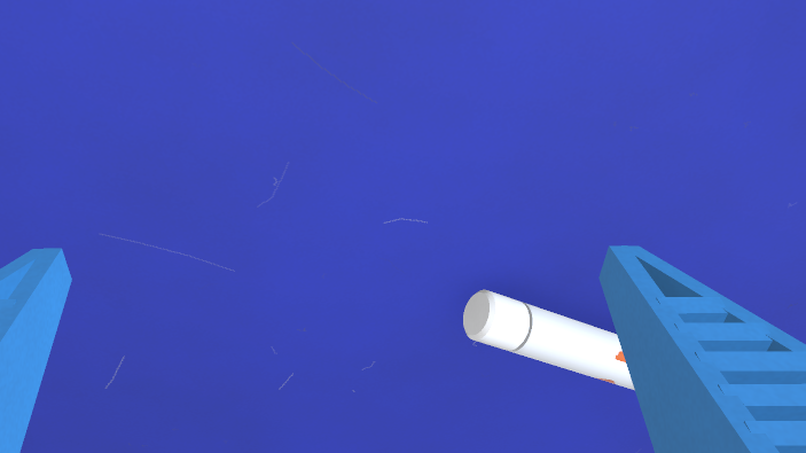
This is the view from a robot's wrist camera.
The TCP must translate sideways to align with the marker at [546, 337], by 54 millimeters to the right.
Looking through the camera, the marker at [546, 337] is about 171 millimeters away.
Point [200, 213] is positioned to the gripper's left.
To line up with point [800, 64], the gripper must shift right.
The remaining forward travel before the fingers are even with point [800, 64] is 49 millimeters.
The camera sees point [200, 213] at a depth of 156 millimeters.
